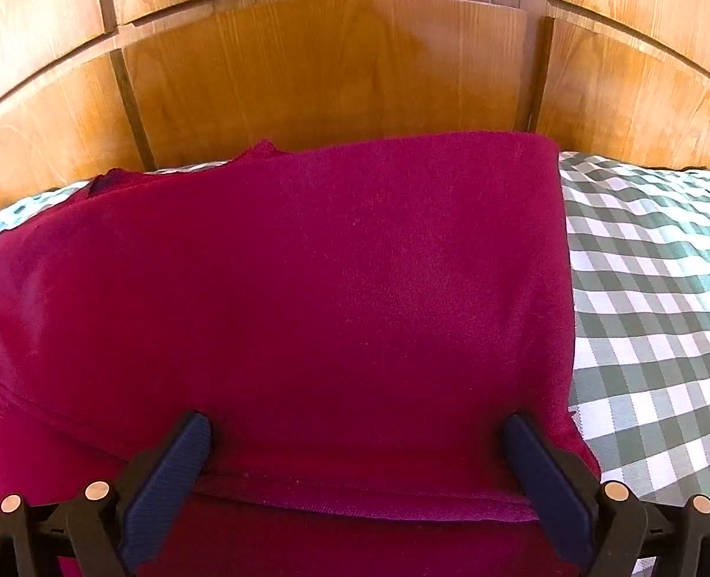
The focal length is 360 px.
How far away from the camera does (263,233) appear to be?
133 mm

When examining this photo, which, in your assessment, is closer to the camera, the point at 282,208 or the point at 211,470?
the point at 211,470

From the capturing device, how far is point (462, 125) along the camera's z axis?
30.8 cm

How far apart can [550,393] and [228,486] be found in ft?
0.361

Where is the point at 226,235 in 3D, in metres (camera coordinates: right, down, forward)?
(-0.050, -0.021, 0.134)

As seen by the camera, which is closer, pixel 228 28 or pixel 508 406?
pixel 508 406

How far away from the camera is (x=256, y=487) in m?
0.095

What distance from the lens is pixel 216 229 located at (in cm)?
13.5

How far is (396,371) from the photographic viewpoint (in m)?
0.112

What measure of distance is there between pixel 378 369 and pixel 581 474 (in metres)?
0.070

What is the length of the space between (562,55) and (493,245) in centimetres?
27.7

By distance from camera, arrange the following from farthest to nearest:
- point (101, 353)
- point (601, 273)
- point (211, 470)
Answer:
point (601, 273) → point (101, 353) → point (211, 470)

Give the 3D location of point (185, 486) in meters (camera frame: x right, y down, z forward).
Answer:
(-0.049, 0.056, 0.084)

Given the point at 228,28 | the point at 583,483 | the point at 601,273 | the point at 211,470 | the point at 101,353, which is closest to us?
the point at 583,483

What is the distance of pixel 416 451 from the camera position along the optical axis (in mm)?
102

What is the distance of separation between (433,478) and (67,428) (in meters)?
0.149

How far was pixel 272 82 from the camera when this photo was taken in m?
0.278

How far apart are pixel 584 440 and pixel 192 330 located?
151mm

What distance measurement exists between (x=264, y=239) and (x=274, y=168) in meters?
0.032

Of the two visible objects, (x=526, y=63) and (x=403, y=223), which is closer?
(x=403, y=223)

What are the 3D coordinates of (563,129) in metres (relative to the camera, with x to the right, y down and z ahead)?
(0.211, -0.167, 0.298)

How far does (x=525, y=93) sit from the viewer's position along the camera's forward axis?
0.909 ft

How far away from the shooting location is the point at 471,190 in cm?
13.1
